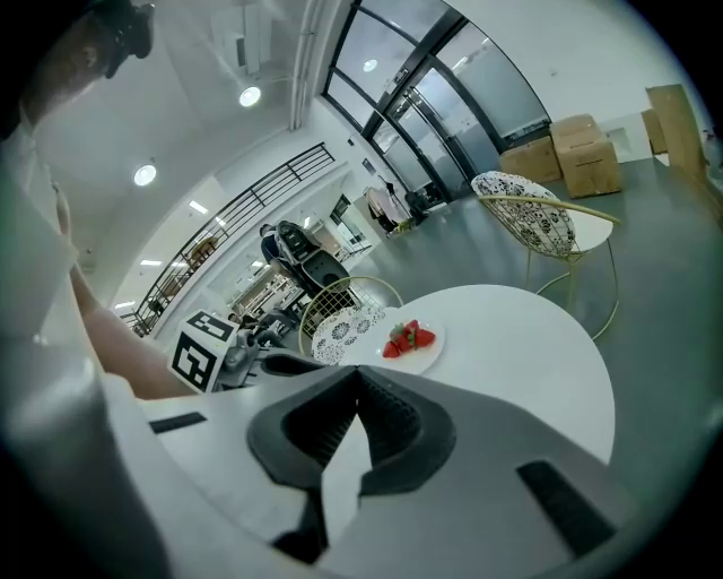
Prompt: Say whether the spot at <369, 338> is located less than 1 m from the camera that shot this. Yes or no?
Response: Yes.

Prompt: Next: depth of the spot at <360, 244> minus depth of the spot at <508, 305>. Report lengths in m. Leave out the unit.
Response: 5.26

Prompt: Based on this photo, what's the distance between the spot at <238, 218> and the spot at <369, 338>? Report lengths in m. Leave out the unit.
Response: 5.16

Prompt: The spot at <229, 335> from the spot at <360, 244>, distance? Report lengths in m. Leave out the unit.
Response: 5.50

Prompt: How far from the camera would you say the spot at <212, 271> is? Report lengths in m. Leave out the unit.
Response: 3.63

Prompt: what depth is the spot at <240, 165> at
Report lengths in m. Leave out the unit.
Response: 3.56

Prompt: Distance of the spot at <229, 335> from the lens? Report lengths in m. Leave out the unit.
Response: 0.17

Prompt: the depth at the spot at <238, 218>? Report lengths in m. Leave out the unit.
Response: 3.86

